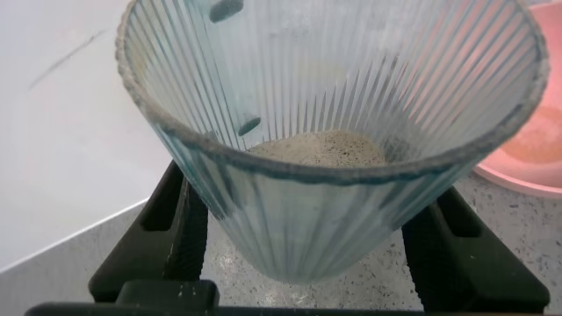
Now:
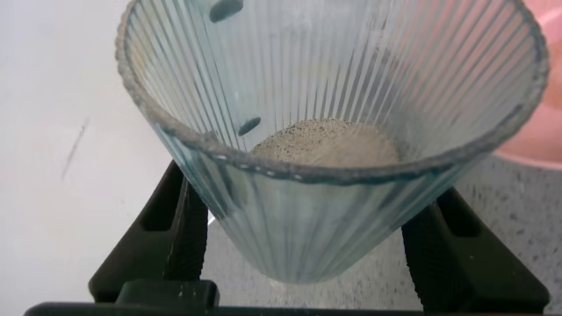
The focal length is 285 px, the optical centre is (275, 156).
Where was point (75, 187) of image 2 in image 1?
[35, 104]
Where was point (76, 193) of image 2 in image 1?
[33, 112]
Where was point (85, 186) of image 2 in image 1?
[48, 107]
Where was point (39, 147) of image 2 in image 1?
[20, 41]
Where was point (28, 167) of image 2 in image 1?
out of view
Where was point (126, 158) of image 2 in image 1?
[112, 92]
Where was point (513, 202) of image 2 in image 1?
hidden
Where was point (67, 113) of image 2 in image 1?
[75, 17]
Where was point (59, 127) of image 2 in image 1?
[56, 28]
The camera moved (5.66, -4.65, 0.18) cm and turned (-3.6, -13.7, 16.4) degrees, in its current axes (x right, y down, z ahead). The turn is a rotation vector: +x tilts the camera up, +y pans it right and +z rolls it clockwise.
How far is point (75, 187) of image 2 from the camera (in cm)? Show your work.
In image 1: (35, 104)
Lens distortion: small
Without the rotation = (35, 104) rotated by (3.6, 13.7, -16.4) degrees = (126, 146)
Disparity in x = 126 - 75 = 51 px
Pixels from centre = 126 - 275 = -149 px
Depth = (focal length * move right - pixels from centre * move ahead) / disparity = (285 * 5.66 - (-149) * 0.18) / 51 = (1613.1 - (-26.82)) / 51 = 1639.92 / 51 = 32.2 cm
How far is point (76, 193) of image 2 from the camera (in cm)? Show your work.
In image 1: (33, 112)
Lens distortion: small
Without the rotation = (33, 112) rotated by (3.6, 13.7, -16.4) degrees = (126, 153)
Disparity in x = 126 - 76 = 50 px
Pixels from centre = 126 - 275 = -149 px
Depth = (focal length * move right - pixels from centre * move ahead) / disparity = (285 * 5.66 - (-149) * 0.18) / 50 = (1613.1 - (-26.82)) / 50 = 1639.92 / 50 = 32.8 cm
